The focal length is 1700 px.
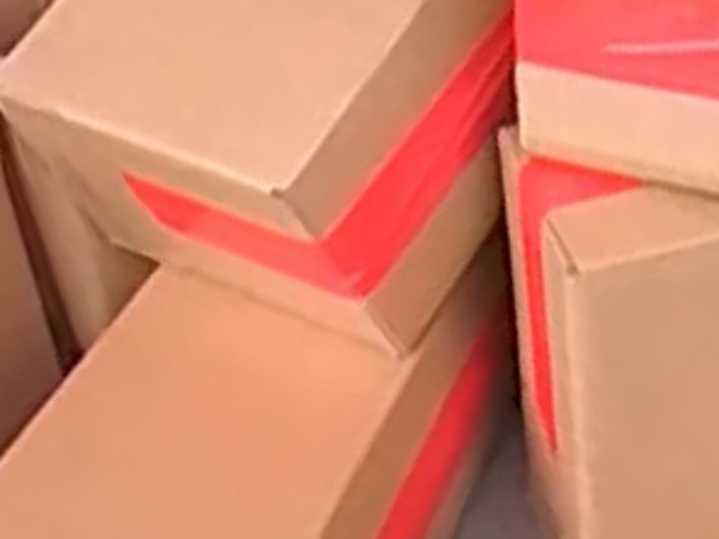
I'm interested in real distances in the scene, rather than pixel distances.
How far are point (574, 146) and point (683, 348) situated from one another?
0.368 ft

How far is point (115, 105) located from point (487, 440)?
301 mm

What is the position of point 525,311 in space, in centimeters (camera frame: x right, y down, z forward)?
(9.2, 2.4, 94.3)

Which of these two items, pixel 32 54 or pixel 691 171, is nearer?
pixel 691 171

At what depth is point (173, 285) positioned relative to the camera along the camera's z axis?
99.6cm

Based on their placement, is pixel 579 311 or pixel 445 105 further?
pixel 445 105

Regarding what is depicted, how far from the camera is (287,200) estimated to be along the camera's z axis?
2.792 feet

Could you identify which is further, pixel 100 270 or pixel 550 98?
pixel 100 270

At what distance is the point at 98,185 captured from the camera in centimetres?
102.2

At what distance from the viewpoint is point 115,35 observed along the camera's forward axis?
1.00 m

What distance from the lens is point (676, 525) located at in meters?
0.87

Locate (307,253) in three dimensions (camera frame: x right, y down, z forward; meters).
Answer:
(-0.026, -0.008, 0.869)

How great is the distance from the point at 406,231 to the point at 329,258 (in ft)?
0.16

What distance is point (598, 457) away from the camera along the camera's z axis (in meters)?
0.85

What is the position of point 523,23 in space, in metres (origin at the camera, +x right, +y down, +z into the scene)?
(0.079, -0.120, 0.823)

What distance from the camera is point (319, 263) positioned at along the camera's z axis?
0.87 metres

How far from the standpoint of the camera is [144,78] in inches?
40.51

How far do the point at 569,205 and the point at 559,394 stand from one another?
0.310ft

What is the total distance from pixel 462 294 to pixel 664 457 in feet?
0.51

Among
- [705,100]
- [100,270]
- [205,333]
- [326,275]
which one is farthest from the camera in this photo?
[100,270]

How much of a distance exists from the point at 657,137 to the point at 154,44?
346mm

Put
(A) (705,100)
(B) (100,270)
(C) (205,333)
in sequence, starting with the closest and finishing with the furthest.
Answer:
(A) (705,100) → (C) (205,333) → (B) (100,270)

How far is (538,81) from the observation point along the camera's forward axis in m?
0.82
